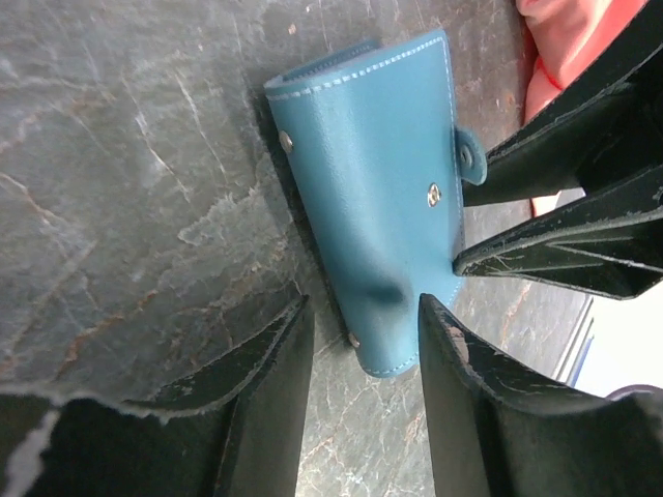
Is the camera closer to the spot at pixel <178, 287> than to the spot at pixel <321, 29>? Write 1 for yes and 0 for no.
1
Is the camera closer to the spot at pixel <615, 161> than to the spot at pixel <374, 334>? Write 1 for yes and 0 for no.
0
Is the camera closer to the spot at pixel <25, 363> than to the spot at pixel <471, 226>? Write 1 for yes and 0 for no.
1
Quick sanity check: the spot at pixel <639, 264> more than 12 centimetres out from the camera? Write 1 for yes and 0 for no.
1
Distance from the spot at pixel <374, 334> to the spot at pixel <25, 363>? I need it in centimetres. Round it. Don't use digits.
Ten centimetres.
